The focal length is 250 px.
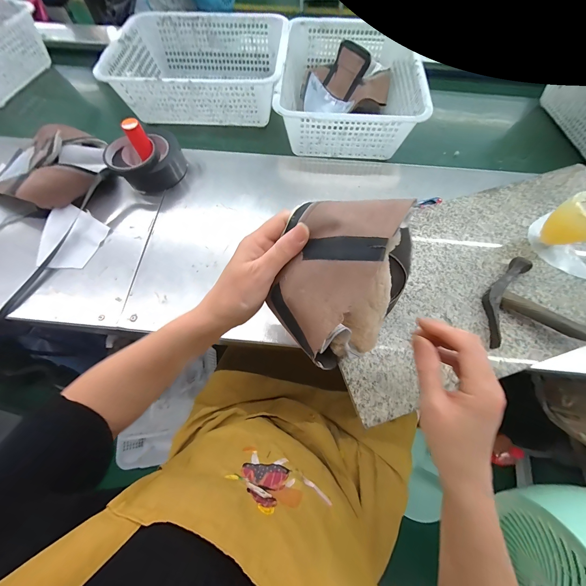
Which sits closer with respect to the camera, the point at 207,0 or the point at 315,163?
the point at 315,163

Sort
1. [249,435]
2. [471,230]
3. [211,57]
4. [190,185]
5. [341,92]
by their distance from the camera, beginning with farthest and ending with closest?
[211,57]
[341,92]
[190,185]
[471,230]
[249,435]

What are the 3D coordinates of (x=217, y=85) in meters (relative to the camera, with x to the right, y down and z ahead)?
(-0.157, -0.428, 0.527)

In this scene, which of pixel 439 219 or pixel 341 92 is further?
pixel 341 92

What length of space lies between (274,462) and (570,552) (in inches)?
14.09

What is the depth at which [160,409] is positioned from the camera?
100.9cm

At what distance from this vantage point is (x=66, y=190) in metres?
0.470

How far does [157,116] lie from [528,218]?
0.820 m

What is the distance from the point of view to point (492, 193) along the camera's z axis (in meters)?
0.480

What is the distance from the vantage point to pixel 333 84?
626 mm

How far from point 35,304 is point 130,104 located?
48.7 centimetres

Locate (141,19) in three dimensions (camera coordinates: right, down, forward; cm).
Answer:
(-37.9, -68.6, 63.9)

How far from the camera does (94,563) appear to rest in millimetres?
150

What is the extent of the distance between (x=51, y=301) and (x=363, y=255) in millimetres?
523

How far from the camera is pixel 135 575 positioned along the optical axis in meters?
0.151

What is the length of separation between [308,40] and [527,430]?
1324 millimetres

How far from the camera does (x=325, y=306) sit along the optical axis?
0.642 feet

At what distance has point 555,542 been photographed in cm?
31.3

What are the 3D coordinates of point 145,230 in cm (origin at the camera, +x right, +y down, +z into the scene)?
(-27.6, -11.6, 47.6)

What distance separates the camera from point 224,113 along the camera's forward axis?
60.3cm

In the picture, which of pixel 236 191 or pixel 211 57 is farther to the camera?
pixel 211 57

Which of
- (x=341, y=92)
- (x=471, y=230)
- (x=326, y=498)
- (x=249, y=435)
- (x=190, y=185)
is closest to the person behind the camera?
(x=326, y=498)

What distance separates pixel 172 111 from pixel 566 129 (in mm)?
920
